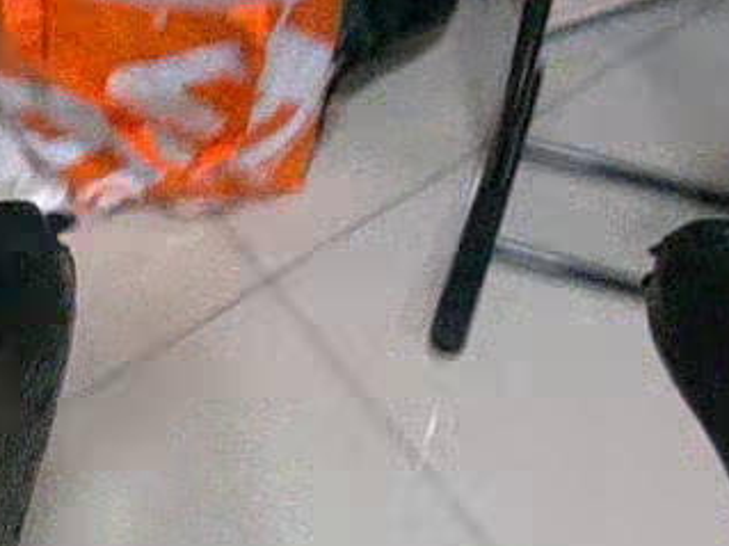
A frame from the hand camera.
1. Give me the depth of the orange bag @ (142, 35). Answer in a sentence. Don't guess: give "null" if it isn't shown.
The camera is 29.8 inches from the orange bag @ (142, 35).
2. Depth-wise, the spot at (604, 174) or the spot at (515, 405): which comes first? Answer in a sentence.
The spot at (515, 405) is nearer.
